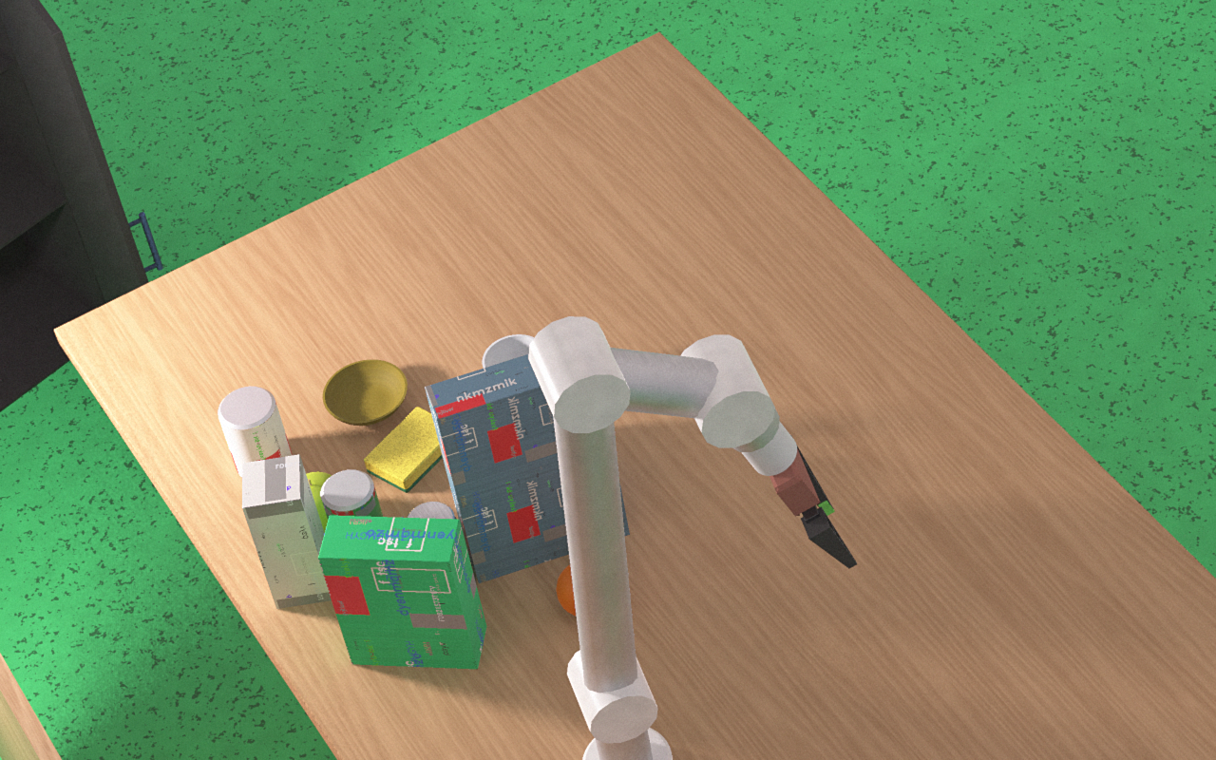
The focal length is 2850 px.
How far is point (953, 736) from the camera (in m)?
3.255
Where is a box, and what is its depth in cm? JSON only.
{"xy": [503, 466], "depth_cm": 336.3}
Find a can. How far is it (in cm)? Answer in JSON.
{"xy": [253, 426], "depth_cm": 357.5}
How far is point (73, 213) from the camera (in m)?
4.937
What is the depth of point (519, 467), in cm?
337.2
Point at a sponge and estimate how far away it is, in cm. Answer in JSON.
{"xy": [407, 452], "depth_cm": 362.3}
